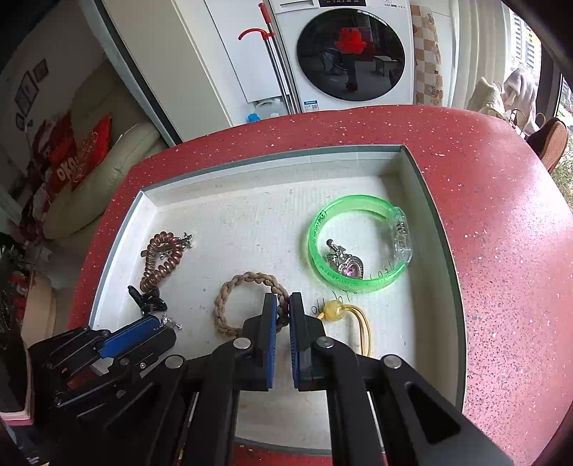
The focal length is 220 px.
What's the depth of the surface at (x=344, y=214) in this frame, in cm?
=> 17.1 centimeters
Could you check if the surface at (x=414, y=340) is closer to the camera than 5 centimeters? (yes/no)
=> no
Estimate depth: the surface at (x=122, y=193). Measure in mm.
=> 325 millimeters
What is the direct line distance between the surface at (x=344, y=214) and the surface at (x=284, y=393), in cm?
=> 13.9 centimeters
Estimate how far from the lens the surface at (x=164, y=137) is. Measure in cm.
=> 85.9 centimeters
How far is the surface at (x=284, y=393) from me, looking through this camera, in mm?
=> 116 millimeters
